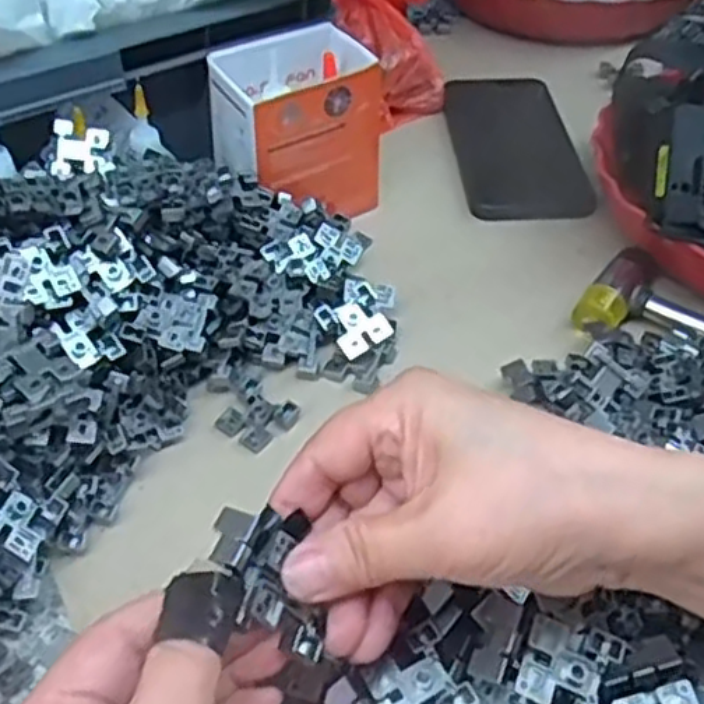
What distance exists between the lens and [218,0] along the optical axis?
19.32 inches

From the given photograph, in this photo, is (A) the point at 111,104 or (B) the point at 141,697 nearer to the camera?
(B) the point at 141,697

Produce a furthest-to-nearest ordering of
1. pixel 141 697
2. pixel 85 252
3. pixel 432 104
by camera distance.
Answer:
pixel 432 104
pixel 85 252
pixel 141 697

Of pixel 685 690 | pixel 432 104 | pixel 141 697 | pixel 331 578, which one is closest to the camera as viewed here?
pixel 141 697

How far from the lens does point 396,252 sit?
1.712 feet

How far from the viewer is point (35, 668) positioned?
0.34 metres

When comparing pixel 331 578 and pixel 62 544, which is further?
pixel 62 544

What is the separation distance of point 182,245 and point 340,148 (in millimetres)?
122

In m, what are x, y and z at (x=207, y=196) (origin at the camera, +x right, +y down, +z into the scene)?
(-0.075, -0.080, 0.451)

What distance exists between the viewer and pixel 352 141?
1.691 ft

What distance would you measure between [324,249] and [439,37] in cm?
33.9

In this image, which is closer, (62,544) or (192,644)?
(192,644)

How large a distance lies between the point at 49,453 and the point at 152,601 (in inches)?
5.42

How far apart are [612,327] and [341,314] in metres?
0.14

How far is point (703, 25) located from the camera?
2.443 feet

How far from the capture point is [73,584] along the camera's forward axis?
1.207ft

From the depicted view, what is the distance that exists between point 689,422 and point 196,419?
0.23 metres

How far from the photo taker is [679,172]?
0.47 m

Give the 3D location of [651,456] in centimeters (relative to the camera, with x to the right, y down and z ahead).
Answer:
(9.1, 3.1, 27.1)

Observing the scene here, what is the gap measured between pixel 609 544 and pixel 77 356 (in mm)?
248

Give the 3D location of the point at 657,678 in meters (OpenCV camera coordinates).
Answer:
(0.102, 0.109, 0.304)

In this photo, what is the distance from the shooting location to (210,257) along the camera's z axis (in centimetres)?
46.6

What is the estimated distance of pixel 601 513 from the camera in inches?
10.05
